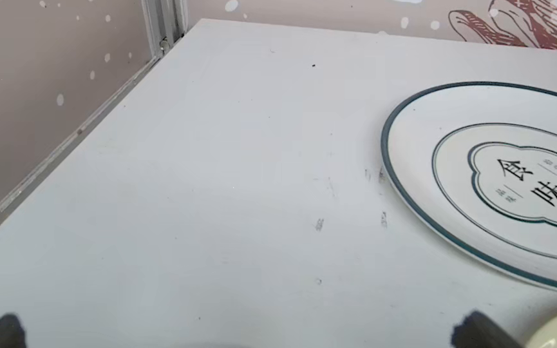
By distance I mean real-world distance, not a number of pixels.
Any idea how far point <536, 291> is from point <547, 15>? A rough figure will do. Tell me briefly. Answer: Just about 12 inches.
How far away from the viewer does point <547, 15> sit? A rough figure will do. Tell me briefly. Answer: Approximately 17 inches.
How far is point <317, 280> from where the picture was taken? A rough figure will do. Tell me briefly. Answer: Estimated at 10 inches.
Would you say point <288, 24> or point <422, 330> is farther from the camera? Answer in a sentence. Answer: It would be point <288, 24>.
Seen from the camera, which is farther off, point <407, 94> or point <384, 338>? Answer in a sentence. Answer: That would be point <407, 94>.
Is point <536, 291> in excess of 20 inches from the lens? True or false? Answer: False.
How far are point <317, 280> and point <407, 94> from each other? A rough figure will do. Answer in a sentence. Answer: The distance is about 8 inches.
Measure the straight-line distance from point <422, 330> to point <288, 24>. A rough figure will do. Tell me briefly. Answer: Somewhere around 14 inches.
